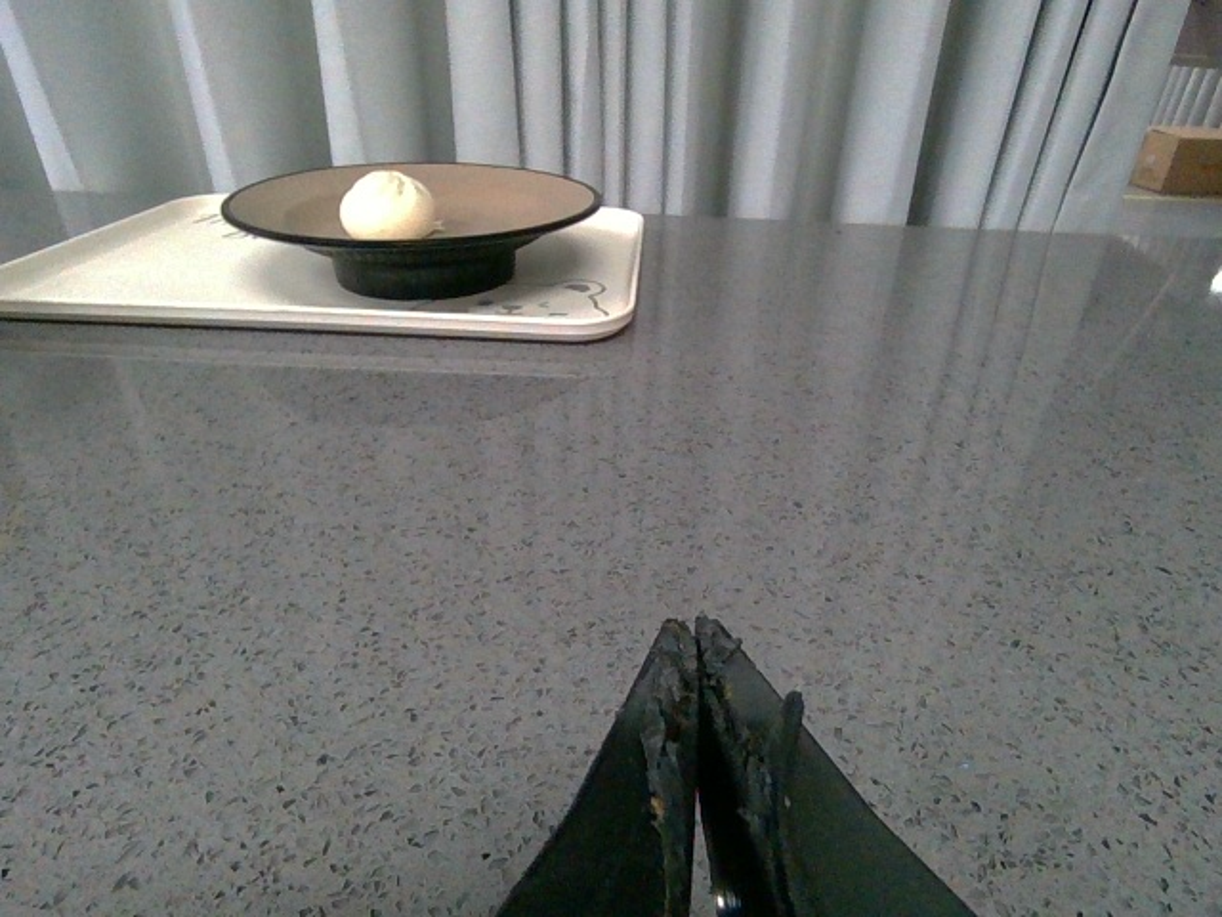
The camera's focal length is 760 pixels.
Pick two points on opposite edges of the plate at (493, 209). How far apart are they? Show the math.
Actual size: about 16.3 cm
Edge pixels: (243, 231), (554, 231)
Apparent size = 554 - 243 = 311 px
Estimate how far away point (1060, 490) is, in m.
0.285
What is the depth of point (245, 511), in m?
0.259
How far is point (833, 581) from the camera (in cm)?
23.4
